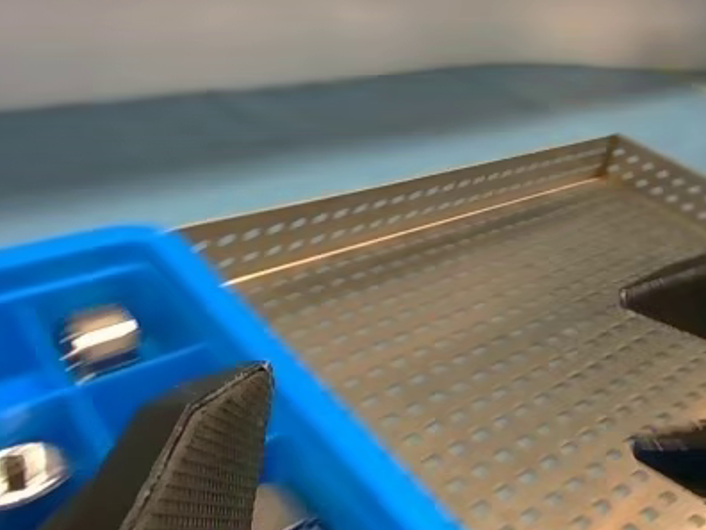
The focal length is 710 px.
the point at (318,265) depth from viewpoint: 43 centimetres
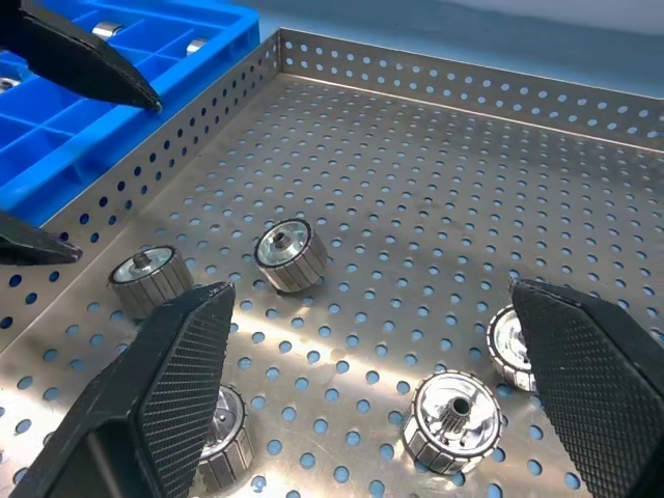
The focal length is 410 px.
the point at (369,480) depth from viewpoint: 17 centimetres
